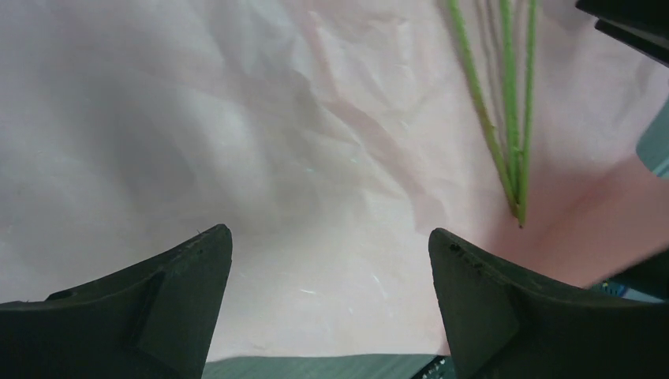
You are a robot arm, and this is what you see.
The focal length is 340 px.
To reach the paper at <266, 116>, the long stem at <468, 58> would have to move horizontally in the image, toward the left.
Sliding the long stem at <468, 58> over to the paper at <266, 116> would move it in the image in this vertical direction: down.
